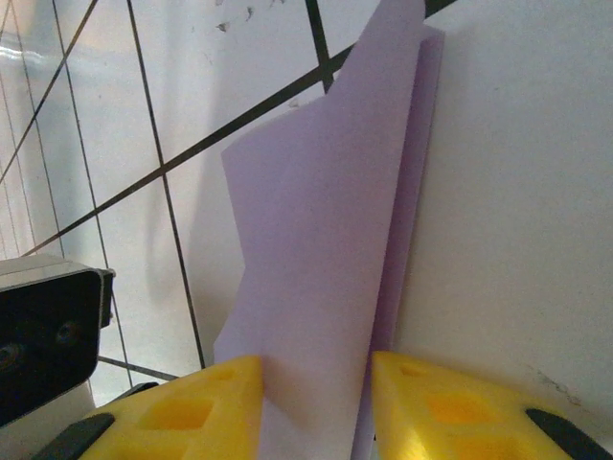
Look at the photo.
Lining up the fingers on the paper near (326, 240) means moving them 0.003 metres to the right and 0.027 metres up.
The remaining forward travel before the fingers are even with the paper near (326, 240) is 0.019 metres.
